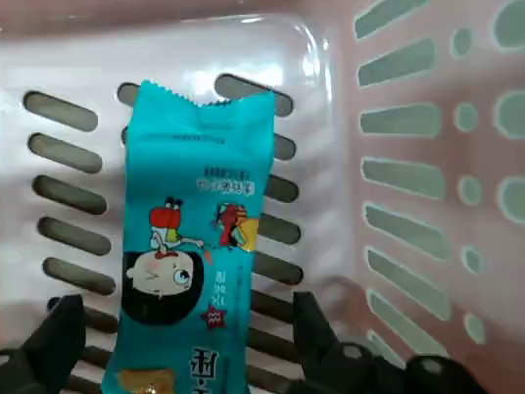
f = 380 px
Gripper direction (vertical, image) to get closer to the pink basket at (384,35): up.
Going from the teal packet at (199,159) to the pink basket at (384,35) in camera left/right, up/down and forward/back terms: 57 mm to the right, 37 mm up and 13 mm back.
